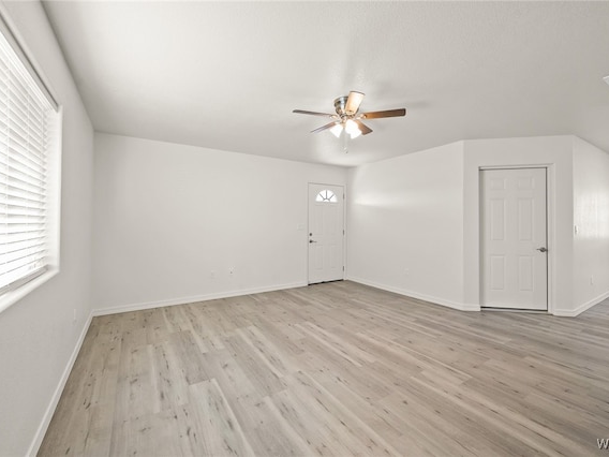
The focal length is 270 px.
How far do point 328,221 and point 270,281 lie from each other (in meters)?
1.86

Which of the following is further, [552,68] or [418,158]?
[418,158]

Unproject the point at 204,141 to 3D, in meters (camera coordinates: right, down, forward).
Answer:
(-1.56, -1.37, 4.26)

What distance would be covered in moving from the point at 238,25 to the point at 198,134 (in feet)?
7.98

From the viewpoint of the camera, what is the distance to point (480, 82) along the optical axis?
2.34 m

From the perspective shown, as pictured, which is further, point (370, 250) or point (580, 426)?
point (370, 250)

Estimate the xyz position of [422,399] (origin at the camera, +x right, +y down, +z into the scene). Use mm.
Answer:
(890, 1278, 1969)

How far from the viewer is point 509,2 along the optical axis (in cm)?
152

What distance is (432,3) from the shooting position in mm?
1546

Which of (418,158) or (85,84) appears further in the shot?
(418,158)

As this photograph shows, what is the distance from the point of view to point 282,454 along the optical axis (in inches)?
60.2

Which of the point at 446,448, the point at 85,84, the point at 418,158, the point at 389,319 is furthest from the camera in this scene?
the point at 418,158

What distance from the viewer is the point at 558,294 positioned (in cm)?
371

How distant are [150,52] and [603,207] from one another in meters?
6.88

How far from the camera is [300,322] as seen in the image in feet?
11.7

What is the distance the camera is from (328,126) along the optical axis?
2.85 meters

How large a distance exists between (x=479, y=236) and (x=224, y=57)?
4123 millimetres

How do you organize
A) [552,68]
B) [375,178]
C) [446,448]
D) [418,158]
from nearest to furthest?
1. [446,448]
2. [552,68]
3. [418,158]
4. [375,178]

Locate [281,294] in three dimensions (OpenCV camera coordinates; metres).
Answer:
(-0.41, 1.22, 4.99)

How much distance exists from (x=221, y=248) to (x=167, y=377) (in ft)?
8.64

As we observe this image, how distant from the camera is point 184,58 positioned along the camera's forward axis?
2145 mm

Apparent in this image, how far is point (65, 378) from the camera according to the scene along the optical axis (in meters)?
2.26

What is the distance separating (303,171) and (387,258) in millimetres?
2482
